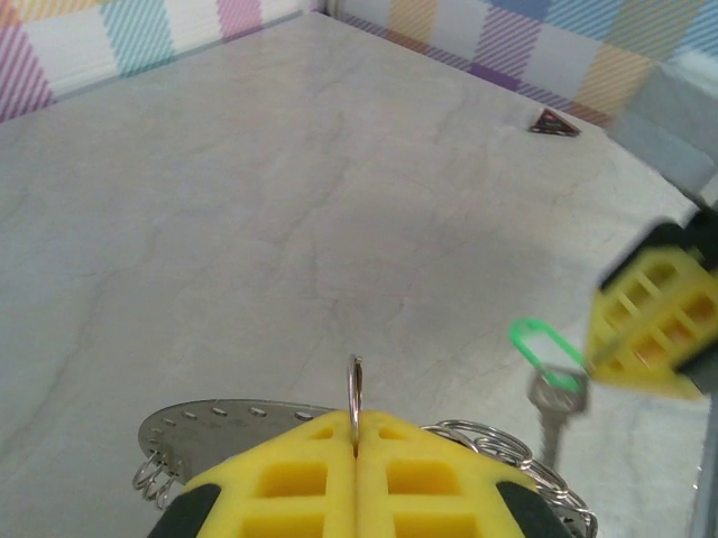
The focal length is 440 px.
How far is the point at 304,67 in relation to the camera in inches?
24.74

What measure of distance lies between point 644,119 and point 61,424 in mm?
338

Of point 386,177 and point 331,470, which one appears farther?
point 386,177

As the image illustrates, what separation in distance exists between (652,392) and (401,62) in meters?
0.621

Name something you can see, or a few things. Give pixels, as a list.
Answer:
- keyring (213,420)

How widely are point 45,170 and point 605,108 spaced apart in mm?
735

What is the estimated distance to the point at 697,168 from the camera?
113mm

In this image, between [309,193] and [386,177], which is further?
[386,177]

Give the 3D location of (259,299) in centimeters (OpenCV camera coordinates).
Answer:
(-7.5, 2.4, 35.5)

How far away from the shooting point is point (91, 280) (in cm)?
35.0

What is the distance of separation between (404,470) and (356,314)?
28.4 centimetres

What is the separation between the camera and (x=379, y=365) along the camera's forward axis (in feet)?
1.076

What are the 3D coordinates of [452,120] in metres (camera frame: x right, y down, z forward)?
(0.131, -0.197, 0.575)

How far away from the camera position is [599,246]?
1.450ft

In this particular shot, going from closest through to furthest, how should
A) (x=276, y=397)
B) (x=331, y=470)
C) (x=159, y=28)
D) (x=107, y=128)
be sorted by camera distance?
(x=331, y=470) < (x=276, y=397) < (x=107, y=128) < (x=159, y=28)

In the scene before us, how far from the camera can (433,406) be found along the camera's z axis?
311 millimetres

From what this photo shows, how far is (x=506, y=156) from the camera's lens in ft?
1.743

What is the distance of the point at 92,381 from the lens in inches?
11.65
